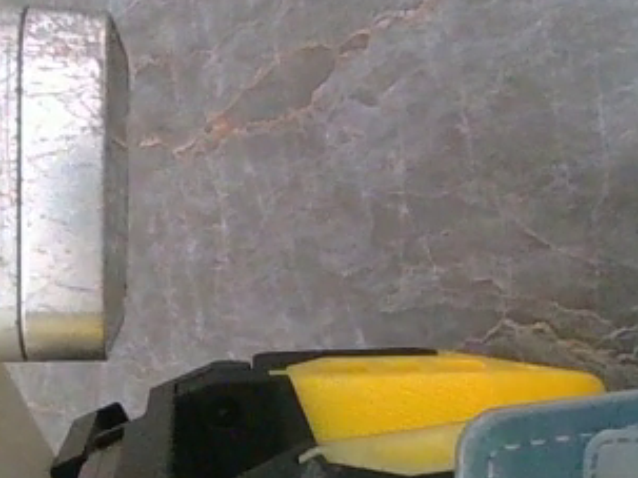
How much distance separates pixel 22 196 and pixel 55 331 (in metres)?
0.02

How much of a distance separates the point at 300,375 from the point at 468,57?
0.260ft

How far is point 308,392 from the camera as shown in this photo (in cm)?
15.1

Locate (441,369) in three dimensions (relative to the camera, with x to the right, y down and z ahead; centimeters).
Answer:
(2.4, 2.5, 15.8)

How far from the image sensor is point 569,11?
0.16 metres

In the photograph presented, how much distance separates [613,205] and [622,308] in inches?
0.78

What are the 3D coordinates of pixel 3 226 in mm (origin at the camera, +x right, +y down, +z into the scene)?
(-37, -1, 99)

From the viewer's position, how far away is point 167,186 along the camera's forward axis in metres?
0.28

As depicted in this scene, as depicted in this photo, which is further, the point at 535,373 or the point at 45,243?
the point at 535,373

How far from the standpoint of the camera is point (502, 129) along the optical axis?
17.4cm

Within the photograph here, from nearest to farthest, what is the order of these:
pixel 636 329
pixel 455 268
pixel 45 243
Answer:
pixel 45 243
pixel 636 329
pixel 455 268

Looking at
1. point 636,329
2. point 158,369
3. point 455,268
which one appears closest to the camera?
point 636,329

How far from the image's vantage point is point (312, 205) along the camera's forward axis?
22.5 cm

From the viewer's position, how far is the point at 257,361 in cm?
17.1

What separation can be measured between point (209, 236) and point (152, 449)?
0.15 m

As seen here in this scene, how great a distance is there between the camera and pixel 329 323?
22.1 centimetres

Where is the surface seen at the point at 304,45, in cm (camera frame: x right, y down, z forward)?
(-0.4, -5.2, 22.4)

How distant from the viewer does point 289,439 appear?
0.15m

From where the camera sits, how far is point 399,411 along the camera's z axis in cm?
15.1

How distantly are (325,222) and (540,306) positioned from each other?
2.81 inches

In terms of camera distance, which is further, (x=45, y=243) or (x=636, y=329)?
(x=636, y=329)

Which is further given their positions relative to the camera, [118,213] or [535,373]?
[535,373]
